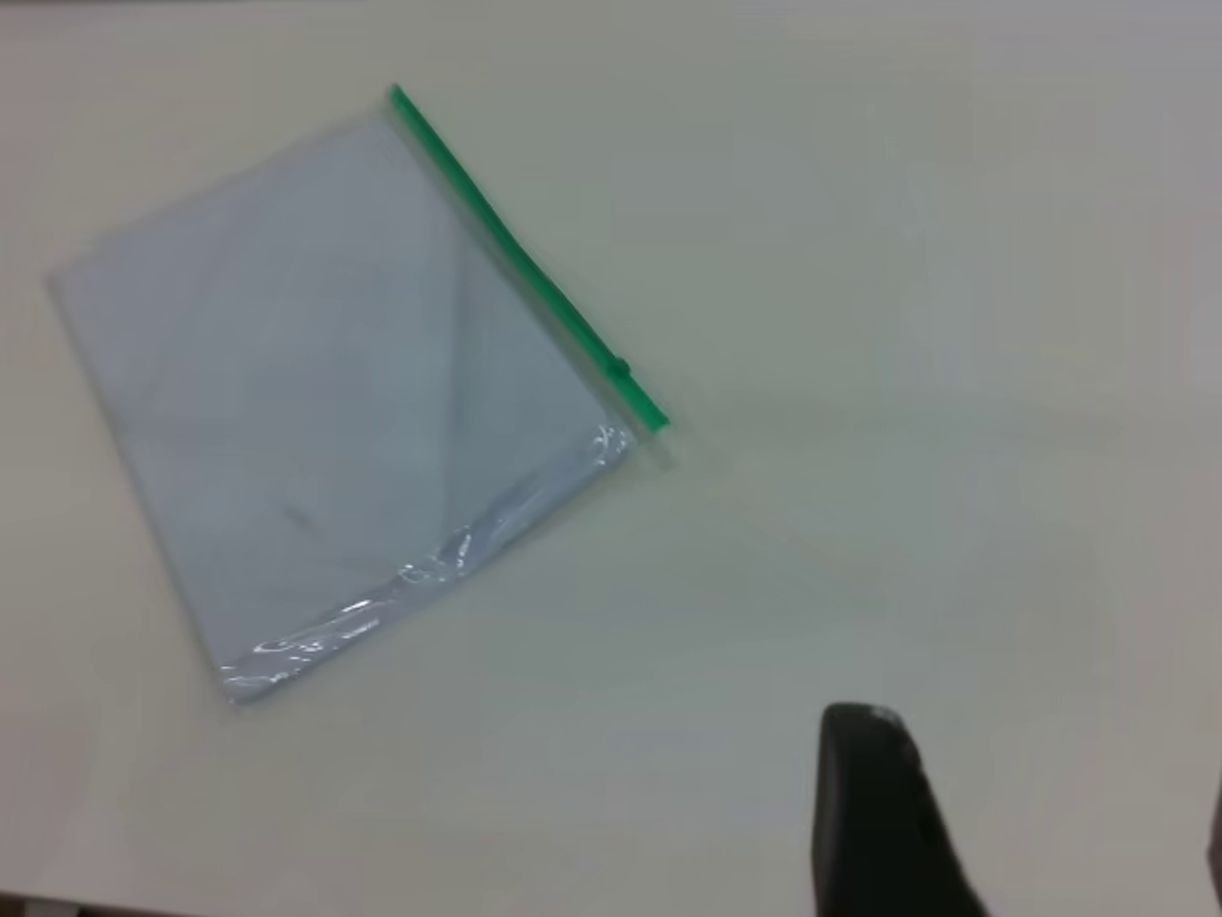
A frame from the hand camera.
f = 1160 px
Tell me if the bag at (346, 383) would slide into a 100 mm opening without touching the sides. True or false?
false
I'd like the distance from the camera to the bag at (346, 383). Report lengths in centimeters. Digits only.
60.8
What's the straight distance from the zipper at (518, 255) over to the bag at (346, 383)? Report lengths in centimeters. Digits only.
11.5
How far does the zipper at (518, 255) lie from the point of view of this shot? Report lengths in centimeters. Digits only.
63.0
